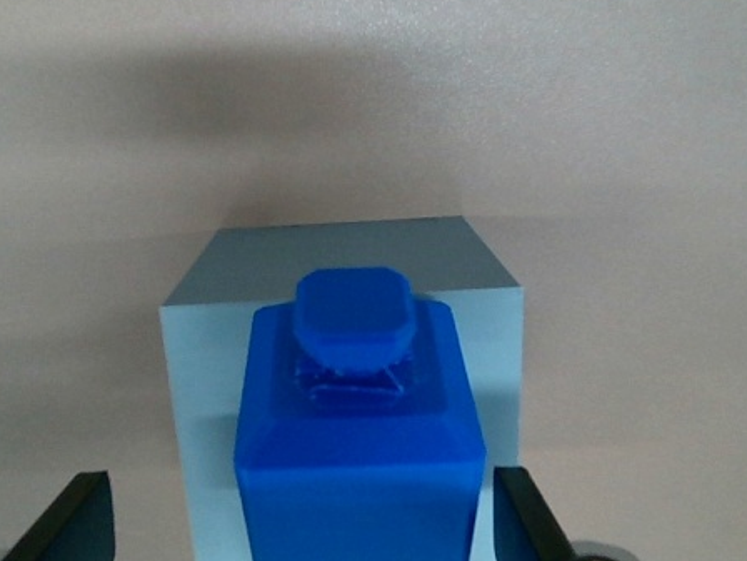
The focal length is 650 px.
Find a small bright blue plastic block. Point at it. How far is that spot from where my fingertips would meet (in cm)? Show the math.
Where the fingertips would meet: pixel (309, 464), depth ≈ 15.5 cm
Small bright blue plastic block: pixel (359, 449), depth ≈ 11.5 cm
Forward = object depth − fingertip depth = 11.5 − 15.5 = -4.0 cm
Right of the fingertips ≈ 1.2 cm
Down from the fingertips ≈ -1.6 cm
Distance = √(forward² + right² + down²) = √((-4.0)² + 1.2² + (-1.6)²) = 4.5 cm
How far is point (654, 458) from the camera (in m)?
0.263
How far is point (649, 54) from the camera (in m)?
0.224
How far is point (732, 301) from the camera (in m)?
0.247
